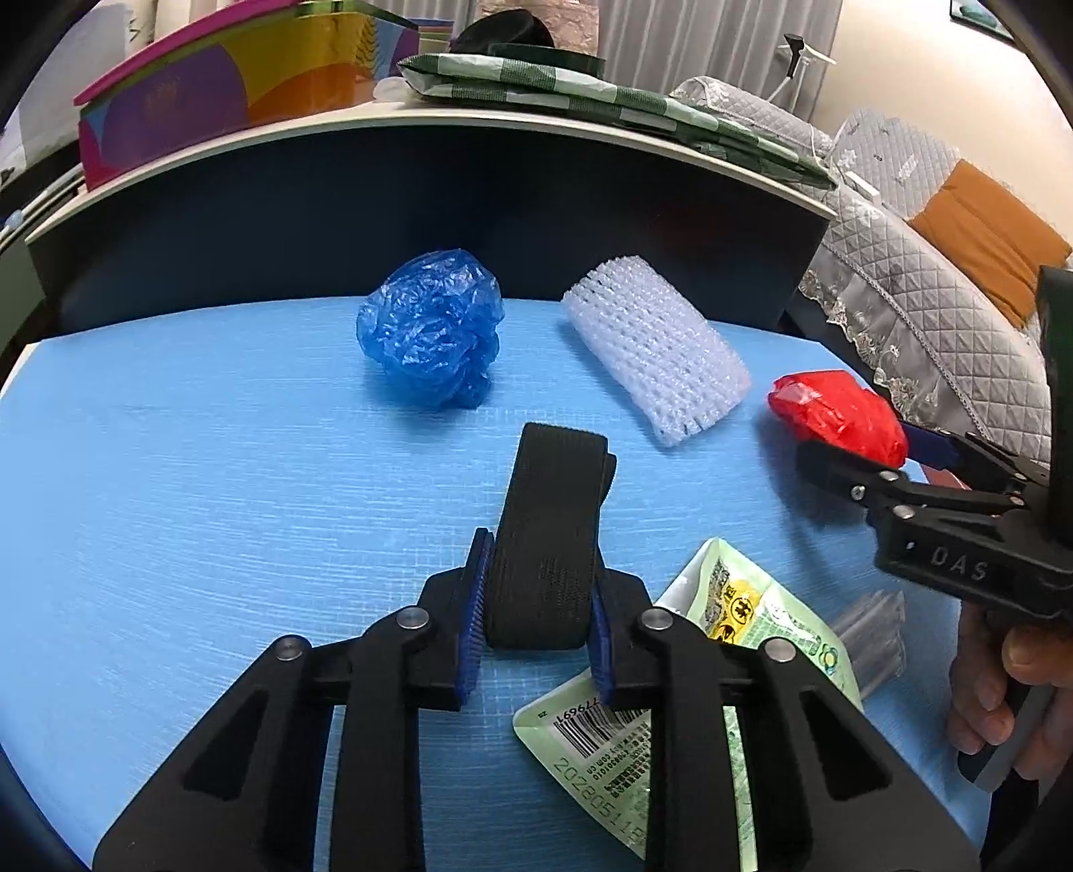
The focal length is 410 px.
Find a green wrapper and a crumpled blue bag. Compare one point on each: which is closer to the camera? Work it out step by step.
Green wrapper: pixel (604, 732), depth ≈ 8.7 cm
Crumpled blue bag: pixel (433, 329), depth ≈ 13.5 cm
Depths: 8.7 < 13.5
Answer: green wrapper
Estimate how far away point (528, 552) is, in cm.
9.9
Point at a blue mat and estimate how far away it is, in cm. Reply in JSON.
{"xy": [202, 470], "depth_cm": 12.7}
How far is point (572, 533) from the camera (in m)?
0.102
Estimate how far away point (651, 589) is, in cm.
13.0
